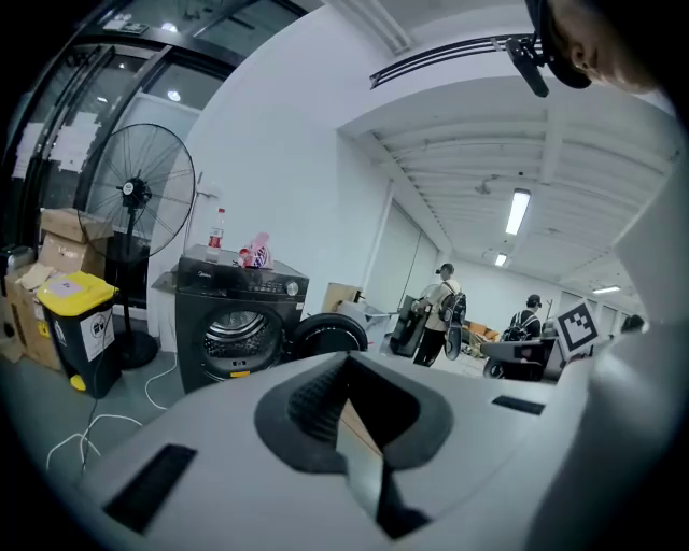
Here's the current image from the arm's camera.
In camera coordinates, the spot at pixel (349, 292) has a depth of 7.1 ft.
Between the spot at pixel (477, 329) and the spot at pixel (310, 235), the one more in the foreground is the spot at pixel (310, 235).
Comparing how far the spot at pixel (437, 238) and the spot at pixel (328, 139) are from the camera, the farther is the spot at pixel (437, 238).
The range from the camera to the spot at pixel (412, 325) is 8.6 ft.
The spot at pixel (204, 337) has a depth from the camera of 1.8 ft.
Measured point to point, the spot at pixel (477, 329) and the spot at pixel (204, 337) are 19.4 ft apart.
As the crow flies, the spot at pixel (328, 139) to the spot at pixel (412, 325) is 9.7 ft.
